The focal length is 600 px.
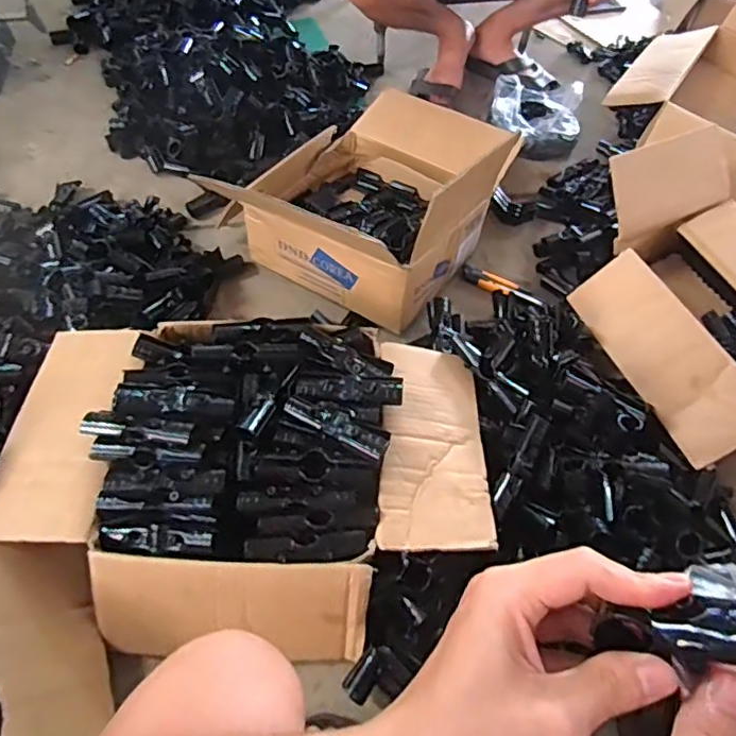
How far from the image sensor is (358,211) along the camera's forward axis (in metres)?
1.030

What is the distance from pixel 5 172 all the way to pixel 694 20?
1748 millimetres

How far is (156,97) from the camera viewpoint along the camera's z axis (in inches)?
45.27

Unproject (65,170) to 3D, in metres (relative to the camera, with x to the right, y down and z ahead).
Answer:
(-0.597, -0.396, 1.144)

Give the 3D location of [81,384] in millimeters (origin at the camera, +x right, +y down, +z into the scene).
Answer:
(-343, 10, 750)

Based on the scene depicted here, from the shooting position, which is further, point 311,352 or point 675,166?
point 675,166

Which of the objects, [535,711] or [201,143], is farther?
[201,143]

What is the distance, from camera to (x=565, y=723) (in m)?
0.281

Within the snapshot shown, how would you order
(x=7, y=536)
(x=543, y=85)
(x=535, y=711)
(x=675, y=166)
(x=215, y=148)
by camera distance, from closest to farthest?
(x=535, y=711) → (x=7, y=536) → (x=675, y=166) → (x=215, y=148) → (x=543, y=85)

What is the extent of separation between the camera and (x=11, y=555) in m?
0.710

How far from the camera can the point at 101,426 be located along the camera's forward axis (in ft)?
2.365

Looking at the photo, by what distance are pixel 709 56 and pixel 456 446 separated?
1163 mm

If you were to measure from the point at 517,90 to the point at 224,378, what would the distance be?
0.909 meters

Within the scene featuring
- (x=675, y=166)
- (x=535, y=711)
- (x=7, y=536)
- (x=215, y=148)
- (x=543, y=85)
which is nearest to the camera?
(x=535, y=711)

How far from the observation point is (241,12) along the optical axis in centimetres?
138.1

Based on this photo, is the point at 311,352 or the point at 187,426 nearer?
the point at 187,426

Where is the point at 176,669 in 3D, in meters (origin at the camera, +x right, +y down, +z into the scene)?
(-0.114, 0.174, 0.412)

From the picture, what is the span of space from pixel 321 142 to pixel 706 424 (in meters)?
0.776

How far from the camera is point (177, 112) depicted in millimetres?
1143

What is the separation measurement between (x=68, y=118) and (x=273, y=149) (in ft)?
1.527

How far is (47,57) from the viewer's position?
1337 mm

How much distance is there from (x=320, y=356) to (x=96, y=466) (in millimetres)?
284

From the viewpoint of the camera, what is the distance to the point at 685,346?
0.868 m
